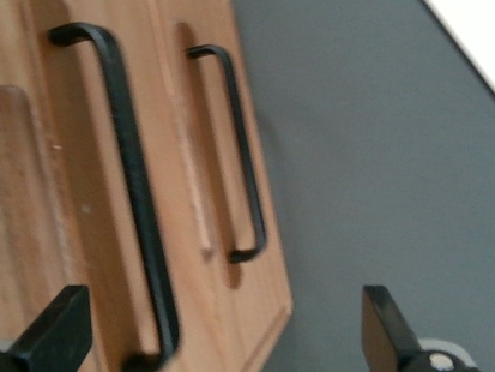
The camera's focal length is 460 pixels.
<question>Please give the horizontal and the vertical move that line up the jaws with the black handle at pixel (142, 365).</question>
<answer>Left: 42 mm, down: 64 mm</answer>
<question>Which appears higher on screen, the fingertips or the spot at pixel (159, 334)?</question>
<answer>The fingertips</answer>
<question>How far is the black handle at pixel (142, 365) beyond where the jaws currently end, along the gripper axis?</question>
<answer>56 mm</answer>
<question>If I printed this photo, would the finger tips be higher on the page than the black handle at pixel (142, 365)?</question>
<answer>Yes</answer>
